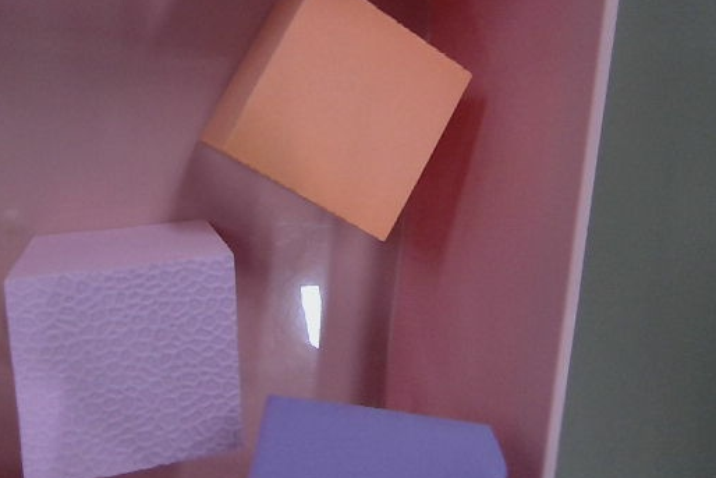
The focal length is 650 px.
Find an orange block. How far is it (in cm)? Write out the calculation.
Location: (337, 105)
Opposite edges: (292, 189), (388, 15)
Apparent size = √((388 − 292)² + (189 − 15)²) = 199 px
True size ≈ 6.2 cm
Depth = focal length × true size ÷ apparent size = 650 × 6.2 ÷ 199 = 20.3 cm
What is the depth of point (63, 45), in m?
0.23
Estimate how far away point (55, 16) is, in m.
0.23
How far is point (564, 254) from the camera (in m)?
0.19
